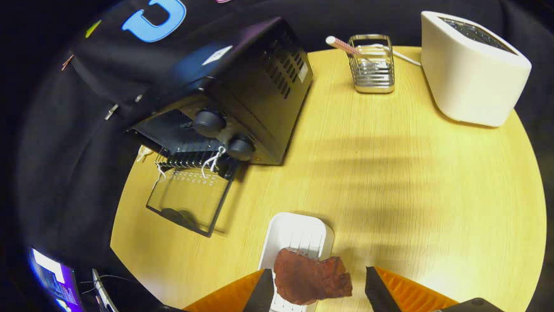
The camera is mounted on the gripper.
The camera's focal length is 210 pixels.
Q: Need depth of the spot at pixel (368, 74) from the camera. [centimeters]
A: 29.1cm.
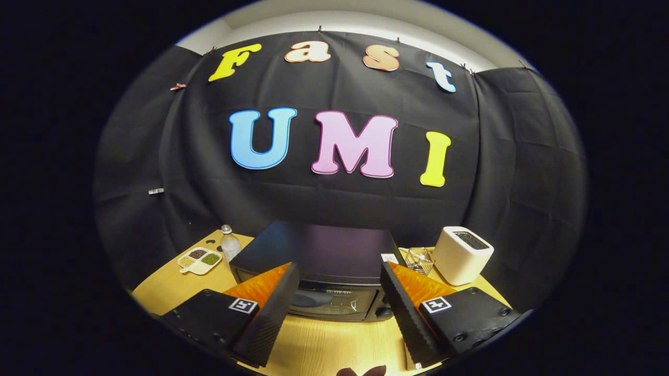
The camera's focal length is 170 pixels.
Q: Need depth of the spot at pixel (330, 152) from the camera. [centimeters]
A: 68.5cm.
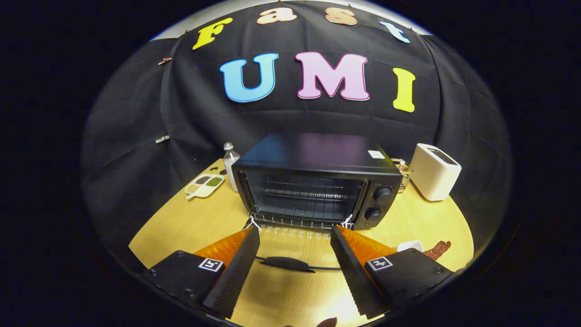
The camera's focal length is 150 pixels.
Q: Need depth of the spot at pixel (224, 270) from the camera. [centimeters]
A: 6.2cm.
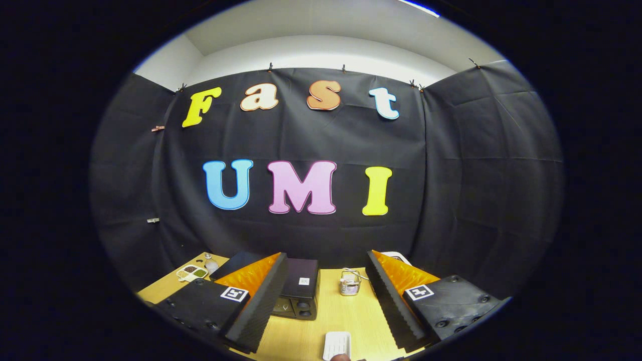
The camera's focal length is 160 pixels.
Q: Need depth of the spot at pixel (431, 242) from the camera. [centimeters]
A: 87.3cm.
